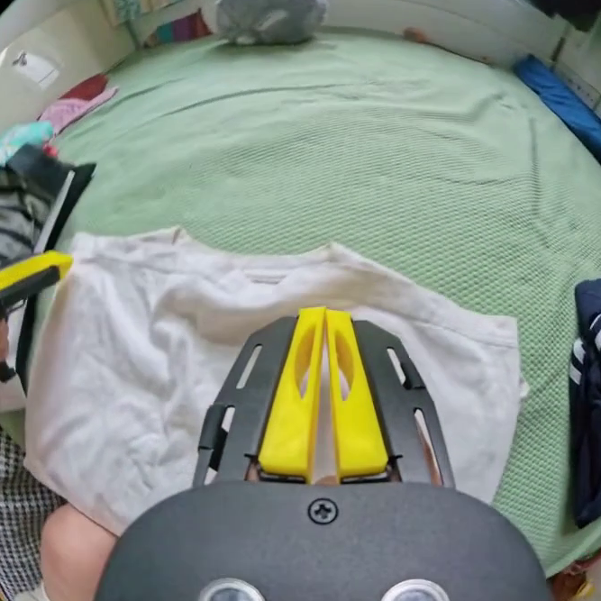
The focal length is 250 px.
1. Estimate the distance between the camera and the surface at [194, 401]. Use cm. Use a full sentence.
As far as I can tell, the surface at [194, 401] is 22.0 centimeters from the camera.
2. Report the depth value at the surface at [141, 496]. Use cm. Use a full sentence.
The estimated depth of the surface at [141, 496] from the camera is 18.3 centimeters.
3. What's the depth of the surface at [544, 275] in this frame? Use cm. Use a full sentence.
The range from the camera to the surface at [544, 275] is 23.0 centimeters.
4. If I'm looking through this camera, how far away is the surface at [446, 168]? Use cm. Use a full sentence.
The distance from the camera to the surface at [446, 168] is 30.5 centimeters.
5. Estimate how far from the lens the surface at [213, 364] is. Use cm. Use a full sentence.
The estimated depth of the surface at [213, 364] from the camera is 23.2 centimeters.
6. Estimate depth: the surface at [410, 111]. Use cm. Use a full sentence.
The camera is separated from the surface at [410, 111] by 37.9 centimeters.
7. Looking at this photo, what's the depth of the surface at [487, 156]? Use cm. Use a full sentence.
The depth of the surface at [487, 156] is 31.9 centimeters.
